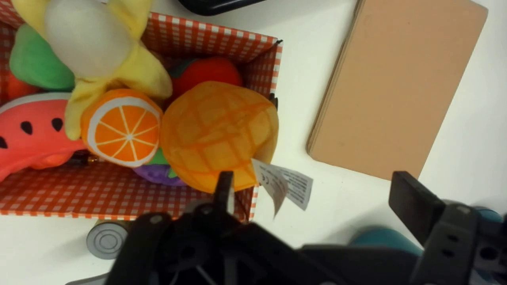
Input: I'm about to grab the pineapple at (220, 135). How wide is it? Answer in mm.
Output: 80 mm
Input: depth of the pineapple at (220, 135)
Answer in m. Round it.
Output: 0.18 m
